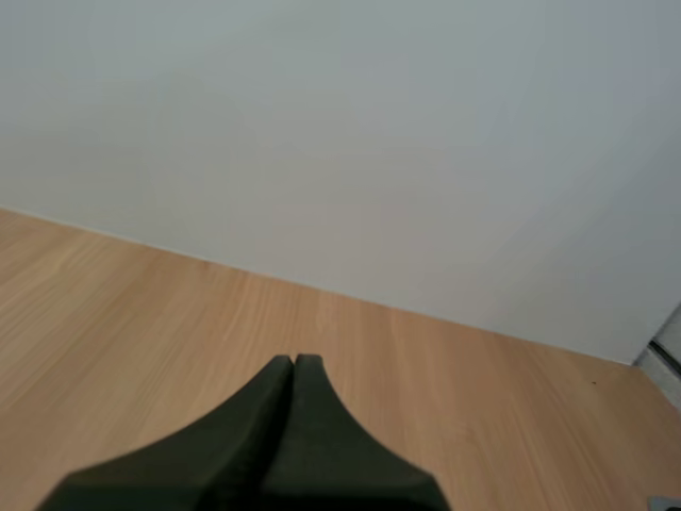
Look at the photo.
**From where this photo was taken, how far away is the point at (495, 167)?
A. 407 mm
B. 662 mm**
A

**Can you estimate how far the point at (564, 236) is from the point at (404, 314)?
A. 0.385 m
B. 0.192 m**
B

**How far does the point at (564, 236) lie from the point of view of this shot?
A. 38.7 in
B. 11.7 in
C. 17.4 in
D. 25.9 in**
C

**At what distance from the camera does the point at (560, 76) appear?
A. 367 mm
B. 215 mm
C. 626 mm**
A

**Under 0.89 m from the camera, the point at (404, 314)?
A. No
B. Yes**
B

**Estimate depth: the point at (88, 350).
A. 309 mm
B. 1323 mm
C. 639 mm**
A

